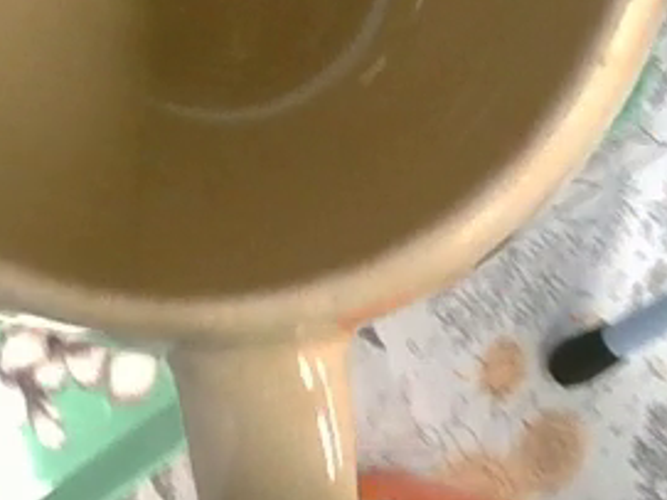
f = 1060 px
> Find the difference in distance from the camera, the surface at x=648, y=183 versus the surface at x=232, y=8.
0.297m
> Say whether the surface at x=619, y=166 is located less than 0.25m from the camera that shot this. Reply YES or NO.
NO
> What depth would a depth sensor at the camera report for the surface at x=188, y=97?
0.137m
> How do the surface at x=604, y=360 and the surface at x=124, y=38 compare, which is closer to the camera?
the surface at x=124, y=38
